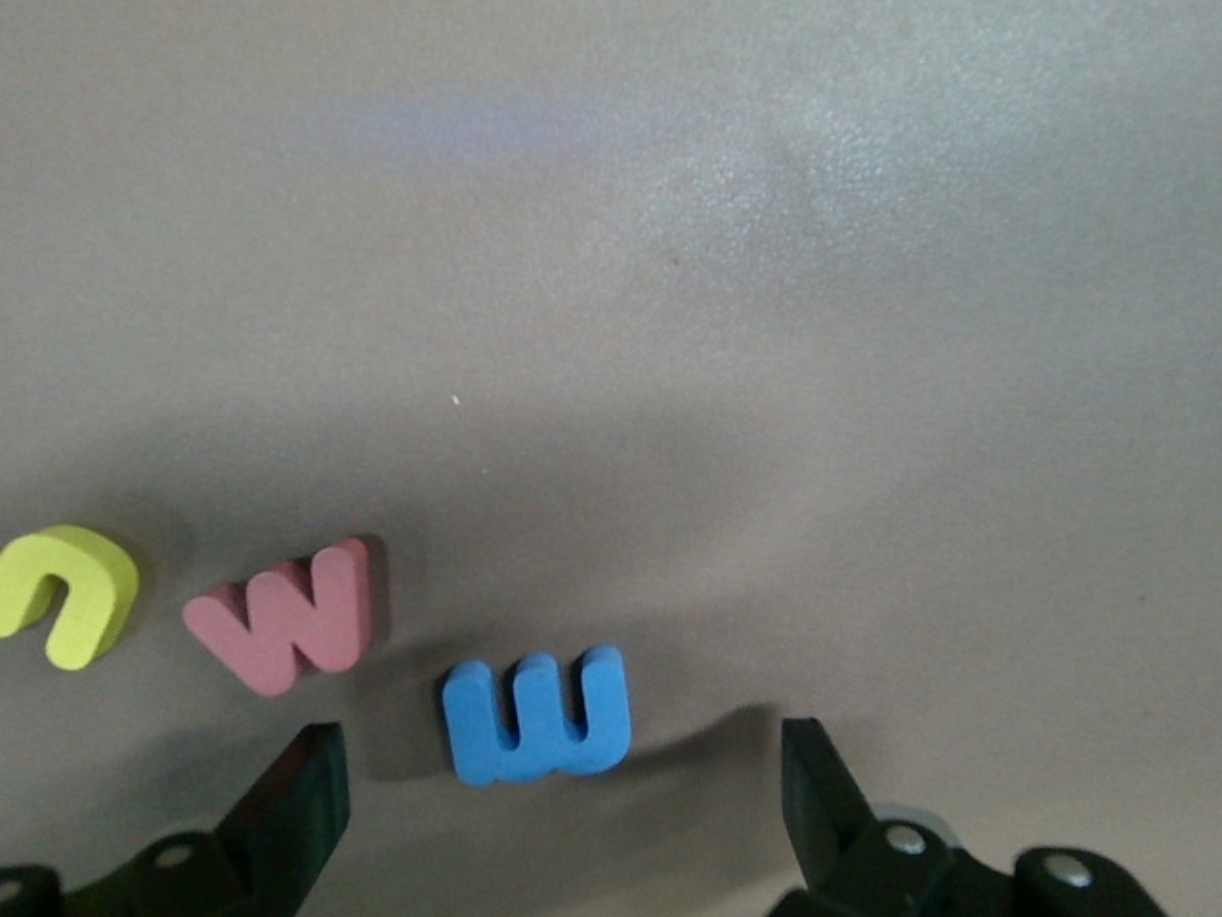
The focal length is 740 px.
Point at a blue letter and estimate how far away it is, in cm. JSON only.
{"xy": [535, 713], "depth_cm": 14.7}
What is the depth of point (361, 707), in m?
0.155
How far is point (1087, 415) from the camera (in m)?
0.147
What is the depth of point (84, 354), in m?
0.142
